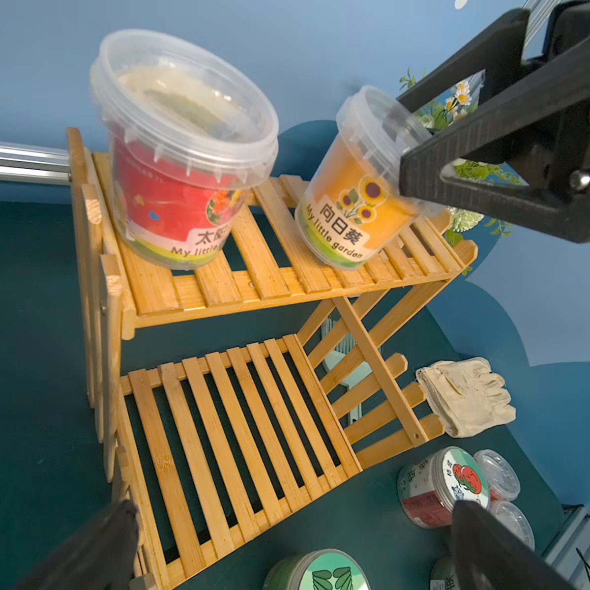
> 2.7 cm: is the red-labelled tub wider than that? Write 1 for yes and 0 for no.
1
> As seen in the photo, which lies farther from the camera: the wooden shelf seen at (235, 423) or the glove? Reply in plain English.
The glove.
